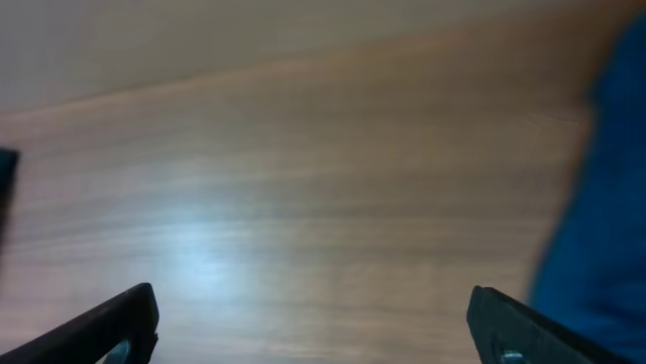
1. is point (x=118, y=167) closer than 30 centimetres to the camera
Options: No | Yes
No
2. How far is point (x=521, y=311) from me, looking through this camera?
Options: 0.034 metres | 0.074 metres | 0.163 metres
0.074 metres
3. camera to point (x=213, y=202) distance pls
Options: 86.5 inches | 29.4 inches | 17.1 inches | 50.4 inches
17.1 inches
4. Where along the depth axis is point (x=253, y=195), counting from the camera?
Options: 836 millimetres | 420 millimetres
420 millimetres
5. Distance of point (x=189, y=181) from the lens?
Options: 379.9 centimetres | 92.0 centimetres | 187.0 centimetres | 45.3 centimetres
45.3 centimetres
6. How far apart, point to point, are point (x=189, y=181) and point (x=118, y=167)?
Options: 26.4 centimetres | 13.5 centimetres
13.5 centimetres
